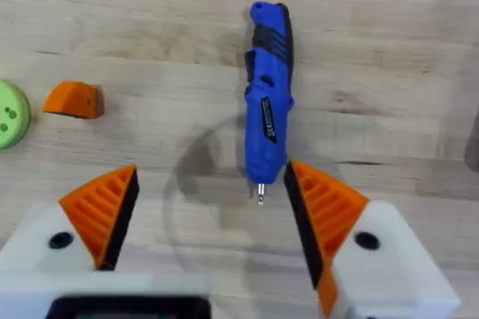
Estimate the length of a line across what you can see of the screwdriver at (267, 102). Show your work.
Actual size ≈ 5.3 cm
Edge pixels: (246, 102), (293, 102)
Size in the image = 293 - 246 = 47 px
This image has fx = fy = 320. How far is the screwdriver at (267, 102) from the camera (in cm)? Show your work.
Distance = focal length × actual size / size in the image = 320 × 5.3 / 47 = 36.1 cm
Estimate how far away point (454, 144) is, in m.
0.389
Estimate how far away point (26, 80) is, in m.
0.409
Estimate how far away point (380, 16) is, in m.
0.387
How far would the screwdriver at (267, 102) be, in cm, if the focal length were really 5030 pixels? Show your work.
Distance = focal length × actual size / size in the image = 5030 × 5.3 / 47 = 567.2 cm
